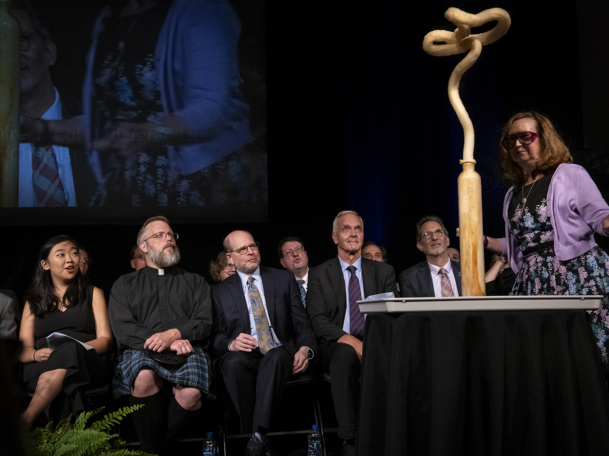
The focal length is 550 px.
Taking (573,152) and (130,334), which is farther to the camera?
(573,152)

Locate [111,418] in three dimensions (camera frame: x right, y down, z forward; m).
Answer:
(-0.68, 0.67, 1.92)

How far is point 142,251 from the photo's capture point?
3915 mm

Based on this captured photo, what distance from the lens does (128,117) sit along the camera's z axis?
507 cm

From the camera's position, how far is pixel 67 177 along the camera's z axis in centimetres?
491

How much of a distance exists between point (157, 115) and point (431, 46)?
3996 mm

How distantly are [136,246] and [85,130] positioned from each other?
121cm

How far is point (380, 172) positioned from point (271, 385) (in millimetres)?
3075

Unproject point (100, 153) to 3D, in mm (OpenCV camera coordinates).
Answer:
(-1860, -678, 4999)

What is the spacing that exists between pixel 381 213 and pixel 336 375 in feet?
9.01

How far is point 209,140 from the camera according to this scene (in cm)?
525

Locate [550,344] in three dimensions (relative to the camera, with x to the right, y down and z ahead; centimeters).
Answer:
(60, 29, 137)

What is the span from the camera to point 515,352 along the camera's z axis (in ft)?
4.48

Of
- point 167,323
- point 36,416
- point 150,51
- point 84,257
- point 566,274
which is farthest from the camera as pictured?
point 150,51

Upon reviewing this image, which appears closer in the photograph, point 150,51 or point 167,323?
point 167,323

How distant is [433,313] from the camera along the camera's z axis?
1374 mm

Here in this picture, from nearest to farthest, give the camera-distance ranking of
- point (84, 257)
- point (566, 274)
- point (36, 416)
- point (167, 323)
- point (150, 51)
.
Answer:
point (566, 274), point (36, 416), point (167, 323), point (84, 257), point (150, 51)

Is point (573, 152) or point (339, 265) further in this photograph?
point (573, 152)

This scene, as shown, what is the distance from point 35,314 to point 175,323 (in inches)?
33.8

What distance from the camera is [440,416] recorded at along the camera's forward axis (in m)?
1.33

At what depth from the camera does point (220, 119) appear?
530 cm

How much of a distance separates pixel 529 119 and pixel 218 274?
10.9 feet

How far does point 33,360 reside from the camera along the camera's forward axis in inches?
126
